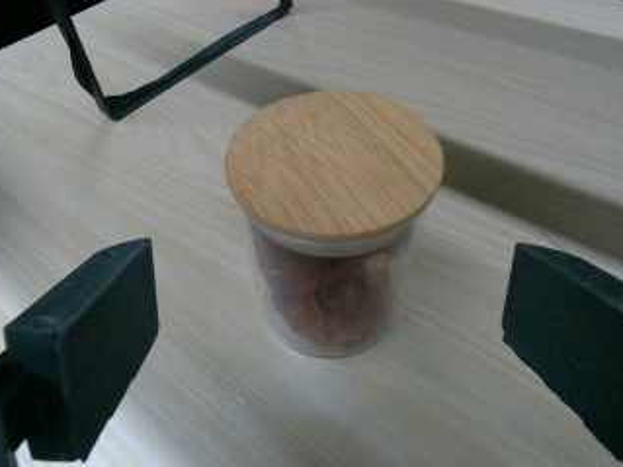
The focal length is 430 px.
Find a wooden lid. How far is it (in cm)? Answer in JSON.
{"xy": [334, 157], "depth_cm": 13.1}
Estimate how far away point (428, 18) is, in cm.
36.6
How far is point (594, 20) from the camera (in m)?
0.35
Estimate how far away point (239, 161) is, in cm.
13.2
